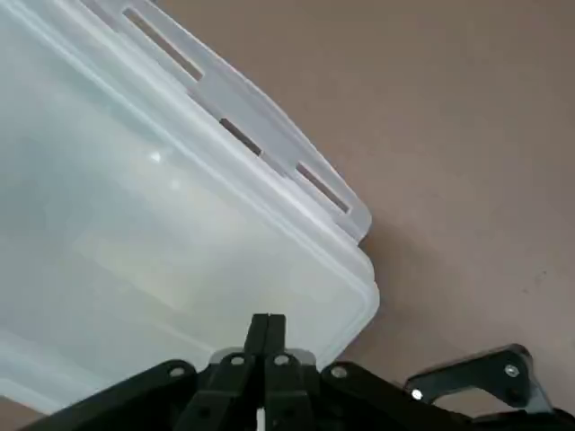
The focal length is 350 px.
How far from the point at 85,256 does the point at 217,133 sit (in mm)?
172

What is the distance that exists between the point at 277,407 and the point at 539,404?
7.93 inches

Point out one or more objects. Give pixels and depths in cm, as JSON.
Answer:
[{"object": "lid", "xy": [154, 243], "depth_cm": 26.8}]

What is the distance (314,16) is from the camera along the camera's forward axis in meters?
0.253

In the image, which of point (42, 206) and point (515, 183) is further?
point (515, 183)

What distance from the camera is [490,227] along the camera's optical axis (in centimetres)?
33.6

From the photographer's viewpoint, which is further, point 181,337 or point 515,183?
point 515,183

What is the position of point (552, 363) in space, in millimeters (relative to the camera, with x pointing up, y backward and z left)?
(-168, -406, -309)

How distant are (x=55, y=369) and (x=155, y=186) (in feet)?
0.555

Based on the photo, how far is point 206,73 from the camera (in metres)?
0.152

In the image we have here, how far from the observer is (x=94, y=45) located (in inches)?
4.95

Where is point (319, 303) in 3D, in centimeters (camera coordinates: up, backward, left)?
(-5.8, -24.6, -2.1)

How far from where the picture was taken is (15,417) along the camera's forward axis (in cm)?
28.7

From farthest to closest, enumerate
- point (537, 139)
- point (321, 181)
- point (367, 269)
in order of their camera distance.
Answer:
point (537, 139)
point (367, 269)
point (321, 181)

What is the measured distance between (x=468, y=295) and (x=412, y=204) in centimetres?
12.4

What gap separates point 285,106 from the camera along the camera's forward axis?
0.267 meters

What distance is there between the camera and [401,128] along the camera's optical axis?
0.953 ft

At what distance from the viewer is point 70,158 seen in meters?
0.228
